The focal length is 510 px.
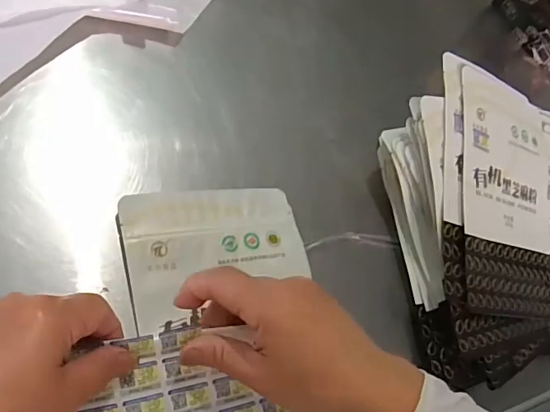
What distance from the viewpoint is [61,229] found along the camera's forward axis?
32.4cm

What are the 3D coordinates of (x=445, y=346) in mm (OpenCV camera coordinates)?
(151, 111, 408)

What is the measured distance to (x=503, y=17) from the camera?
0.785 metres

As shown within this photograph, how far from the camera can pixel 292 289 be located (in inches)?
10.40

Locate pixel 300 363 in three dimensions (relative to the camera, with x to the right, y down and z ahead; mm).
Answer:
(15, 78, 248)

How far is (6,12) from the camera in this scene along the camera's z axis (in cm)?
37.7

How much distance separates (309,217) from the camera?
1.370 feet

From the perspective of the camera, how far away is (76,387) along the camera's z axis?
22.0 centimetres

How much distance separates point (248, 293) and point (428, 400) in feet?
0.371

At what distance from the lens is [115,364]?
0.831 ft

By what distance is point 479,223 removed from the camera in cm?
43.2

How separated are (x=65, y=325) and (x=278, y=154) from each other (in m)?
0.257

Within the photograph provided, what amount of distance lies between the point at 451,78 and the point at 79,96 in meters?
0.321

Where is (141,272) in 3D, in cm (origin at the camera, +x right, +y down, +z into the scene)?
(-8.9, 4.4, 33.1)

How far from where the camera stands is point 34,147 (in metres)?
0.343
